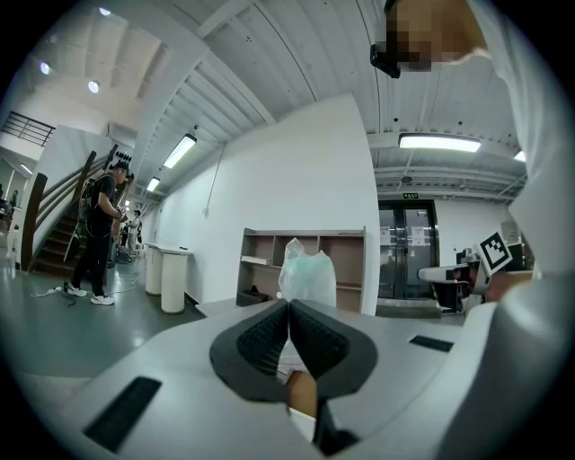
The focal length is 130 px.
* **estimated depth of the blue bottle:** Not in this picture.
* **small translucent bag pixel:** <310, 272>
